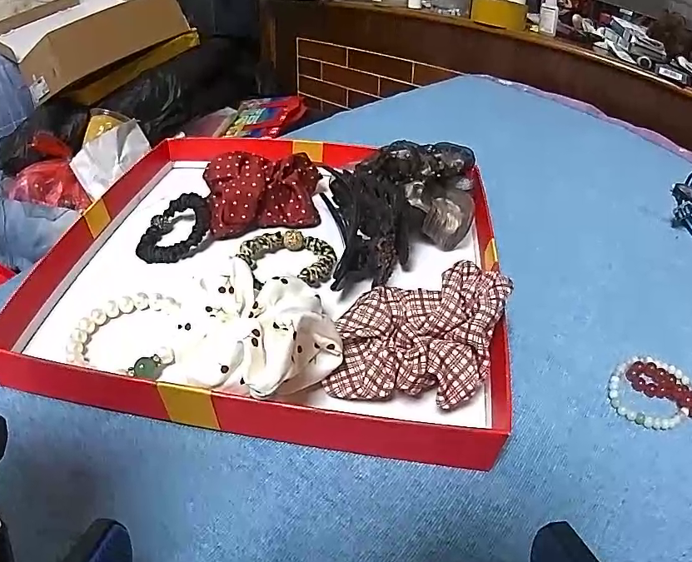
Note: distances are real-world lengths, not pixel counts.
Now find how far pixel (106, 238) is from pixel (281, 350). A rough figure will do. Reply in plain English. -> I get 21 cm.
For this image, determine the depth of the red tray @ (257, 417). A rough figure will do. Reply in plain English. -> I'd estimate 21 cm.
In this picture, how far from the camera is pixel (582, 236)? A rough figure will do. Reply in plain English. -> 39 cm from the camera.
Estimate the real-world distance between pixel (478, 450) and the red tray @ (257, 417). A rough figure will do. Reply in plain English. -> It's about 9 cm.
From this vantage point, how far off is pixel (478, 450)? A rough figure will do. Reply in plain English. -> It's 20 cm away.
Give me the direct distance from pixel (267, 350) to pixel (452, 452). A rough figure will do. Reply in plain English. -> Around 9 cm, point to point.
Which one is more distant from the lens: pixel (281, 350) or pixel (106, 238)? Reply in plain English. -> It's pixel (106, 238).
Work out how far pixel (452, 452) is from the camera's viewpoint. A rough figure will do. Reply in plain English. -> It's roughly 21 cm from the lens.
